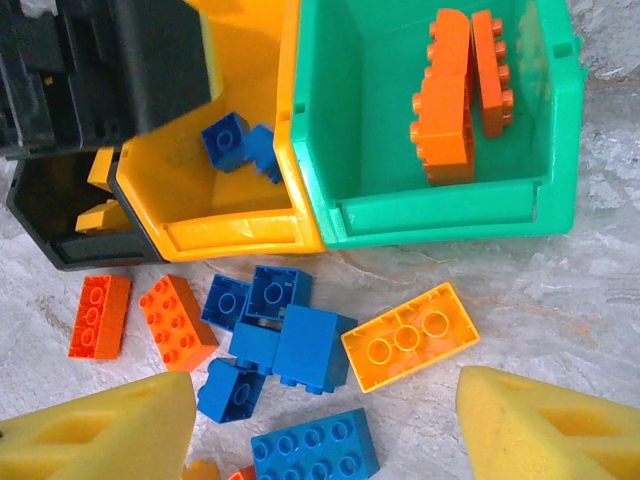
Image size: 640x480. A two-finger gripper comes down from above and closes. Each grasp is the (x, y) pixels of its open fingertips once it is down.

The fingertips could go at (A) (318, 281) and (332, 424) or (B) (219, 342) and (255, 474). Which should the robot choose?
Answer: A

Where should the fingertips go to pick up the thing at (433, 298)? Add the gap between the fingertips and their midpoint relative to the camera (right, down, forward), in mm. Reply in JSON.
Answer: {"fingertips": [[317, 420], [352, 288]], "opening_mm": 77, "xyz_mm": [8, 65, 224]}

